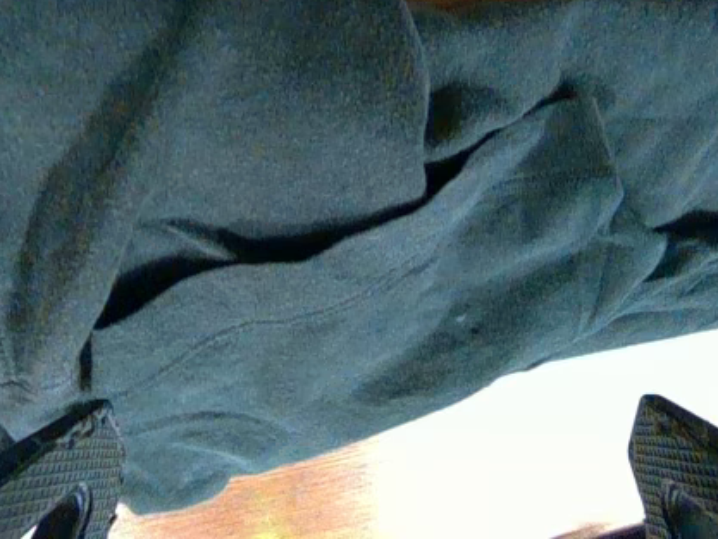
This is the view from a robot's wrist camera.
(1) Looking at this photo, what's the depth of the garment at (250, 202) (m)? Digits only.
Solution: 0.151
(2) How should I move — left/right, up/down — so the gripper aims at the garment (m)? Digits only. Positive means left and up.
Solution: [0.035, 0.013]
